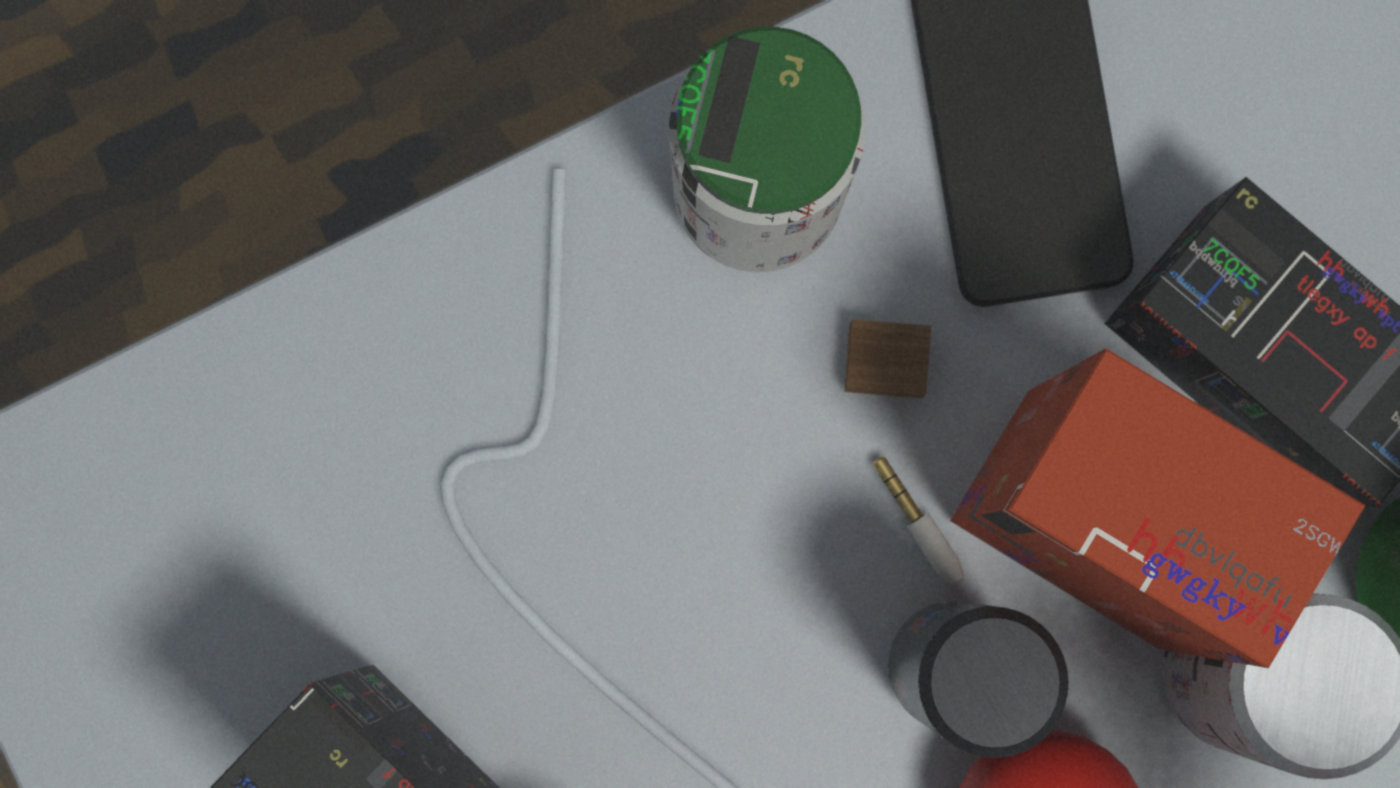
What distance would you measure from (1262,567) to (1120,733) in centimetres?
18.9

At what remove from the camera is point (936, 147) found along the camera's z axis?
0.90m

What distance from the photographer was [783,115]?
0.76m

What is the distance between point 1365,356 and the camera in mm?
828

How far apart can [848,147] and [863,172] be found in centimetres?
15.2

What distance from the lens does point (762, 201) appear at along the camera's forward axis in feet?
2.48

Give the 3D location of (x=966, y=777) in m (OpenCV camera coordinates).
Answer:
(0.106, 0.152, 0.854)

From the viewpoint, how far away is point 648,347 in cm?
90.1

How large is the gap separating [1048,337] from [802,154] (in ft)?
0.63

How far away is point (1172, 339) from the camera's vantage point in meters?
0.84

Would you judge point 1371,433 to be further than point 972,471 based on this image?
No

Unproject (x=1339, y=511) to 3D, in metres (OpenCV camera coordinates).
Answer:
(0.214, 0.039, 0.720)

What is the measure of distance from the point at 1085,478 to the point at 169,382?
1.297 feet

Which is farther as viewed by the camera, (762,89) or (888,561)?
(888,561)

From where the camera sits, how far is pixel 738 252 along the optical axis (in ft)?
2.79

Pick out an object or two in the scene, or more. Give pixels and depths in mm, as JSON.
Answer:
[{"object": "plug", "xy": [922, 526], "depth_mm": 884}, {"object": "can", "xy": [979, 676], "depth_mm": 757}]

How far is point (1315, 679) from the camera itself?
0.77m
